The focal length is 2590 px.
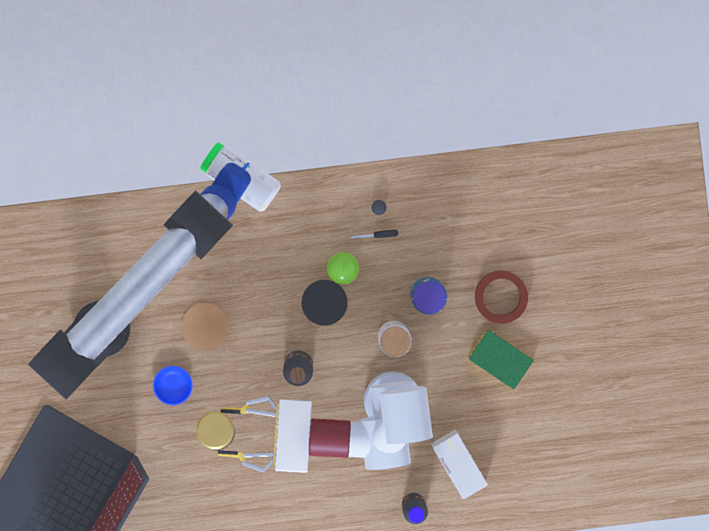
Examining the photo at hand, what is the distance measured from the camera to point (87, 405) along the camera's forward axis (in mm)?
5282

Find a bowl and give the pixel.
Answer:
(172,385)

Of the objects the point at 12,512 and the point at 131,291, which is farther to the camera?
the point at 12,512

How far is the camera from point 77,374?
4634 mm

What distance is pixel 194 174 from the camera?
20.310ft

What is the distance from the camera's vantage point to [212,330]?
527.4 centimetres

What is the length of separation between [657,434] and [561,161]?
1.944 feet

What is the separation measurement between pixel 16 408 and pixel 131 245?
40.8 centimetres

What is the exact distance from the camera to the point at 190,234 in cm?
472.3

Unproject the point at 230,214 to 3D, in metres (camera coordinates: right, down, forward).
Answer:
(-0.230, -0.094, 4.827)

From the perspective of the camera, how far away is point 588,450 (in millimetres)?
5301

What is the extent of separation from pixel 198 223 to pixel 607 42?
1777mm

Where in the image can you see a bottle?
[298,368]

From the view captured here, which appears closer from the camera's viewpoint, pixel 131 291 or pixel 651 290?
pixel 131 291

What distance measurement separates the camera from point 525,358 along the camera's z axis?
526.6 centimetres

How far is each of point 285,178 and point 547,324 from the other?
2.007ft

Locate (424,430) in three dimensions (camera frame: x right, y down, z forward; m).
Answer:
(0.133, 0.315, 4.946)

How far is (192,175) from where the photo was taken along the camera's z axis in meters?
6.19
